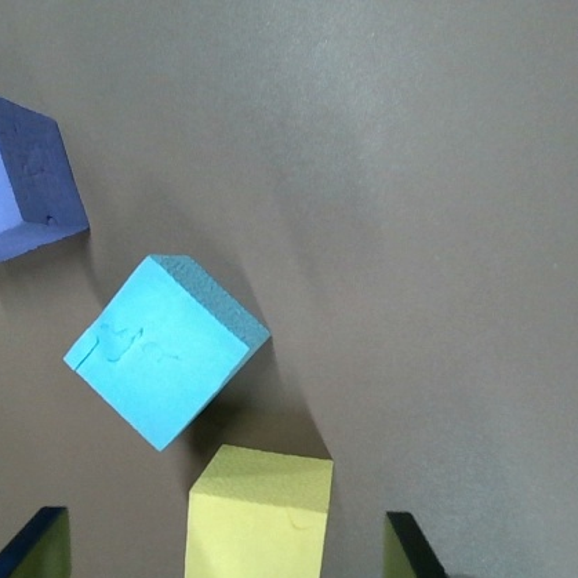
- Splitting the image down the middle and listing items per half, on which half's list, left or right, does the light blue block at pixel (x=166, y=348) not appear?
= right
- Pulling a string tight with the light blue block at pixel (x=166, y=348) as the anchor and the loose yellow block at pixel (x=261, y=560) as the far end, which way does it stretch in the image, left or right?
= right
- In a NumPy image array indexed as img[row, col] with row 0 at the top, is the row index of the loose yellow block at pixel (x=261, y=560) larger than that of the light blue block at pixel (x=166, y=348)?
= yes
